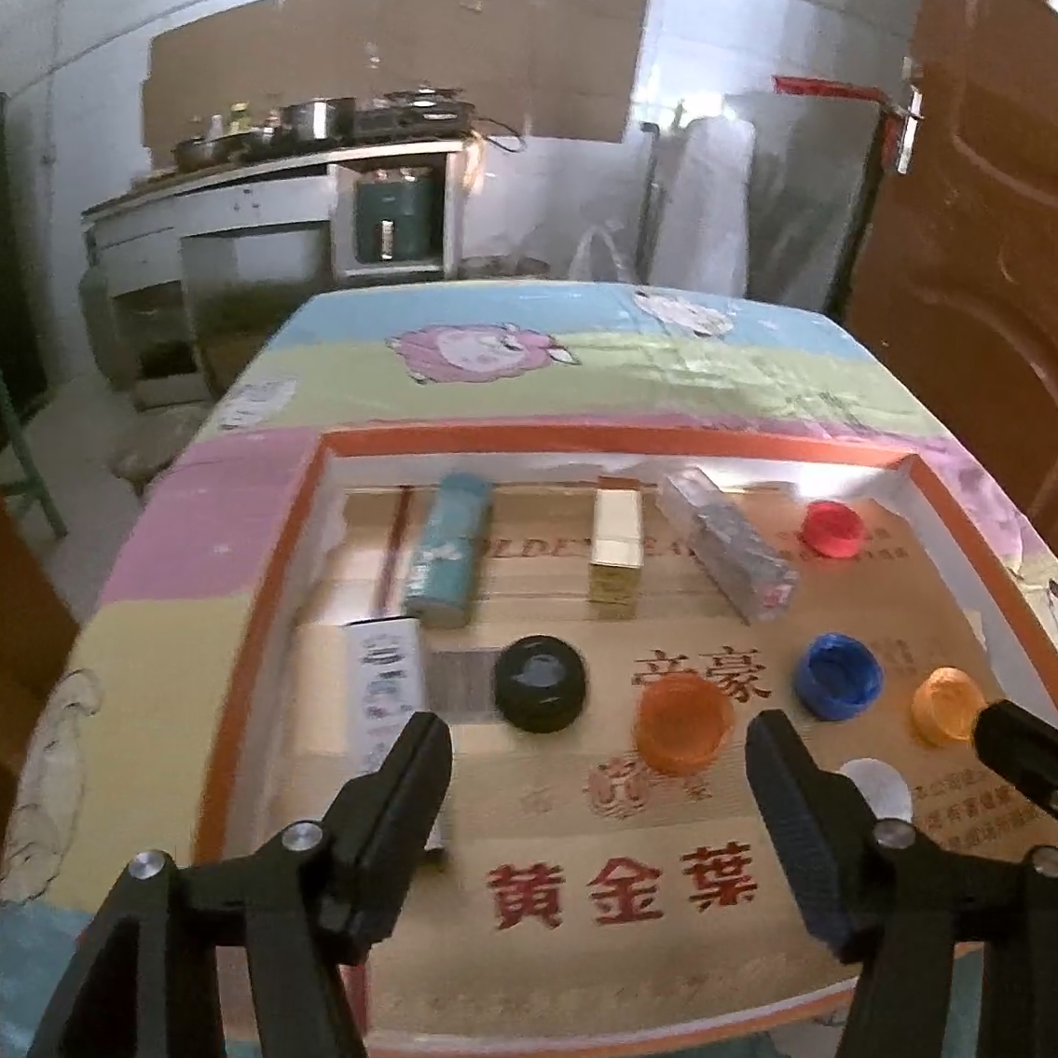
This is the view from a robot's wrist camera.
With x counting up from the image's left edge, would assigning the blue cap seen at [839, 680]'s x to the black cap seen at [539, 671] by mistake give an x that is too large or too small?
Answer: too large
If the image were rotated a full 360 degrees, which side would the blue cap seen at [839, 680] be on, right or left?
Answer: right
